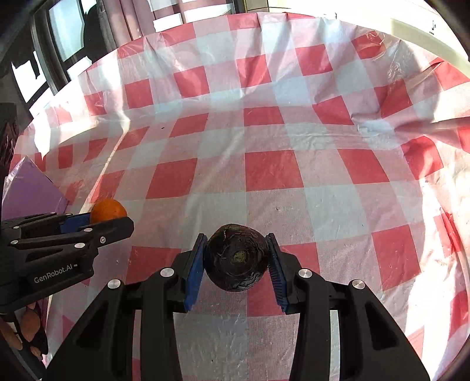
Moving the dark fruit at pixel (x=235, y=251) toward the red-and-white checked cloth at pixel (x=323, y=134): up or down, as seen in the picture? up
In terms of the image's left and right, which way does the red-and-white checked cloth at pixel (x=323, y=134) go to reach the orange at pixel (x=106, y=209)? left
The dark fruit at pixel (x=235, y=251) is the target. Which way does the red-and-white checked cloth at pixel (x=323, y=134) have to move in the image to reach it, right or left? left
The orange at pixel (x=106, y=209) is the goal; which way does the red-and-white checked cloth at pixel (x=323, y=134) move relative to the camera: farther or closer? closer
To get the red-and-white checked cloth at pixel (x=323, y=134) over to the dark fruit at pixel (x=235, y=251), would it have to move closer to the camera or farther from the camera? closer
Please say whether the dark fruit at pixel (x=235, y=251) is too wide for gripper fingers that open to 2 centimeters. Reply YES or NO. YES
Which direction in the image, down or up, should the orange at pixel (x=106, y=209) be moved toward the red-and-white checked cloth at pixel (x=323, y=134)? up
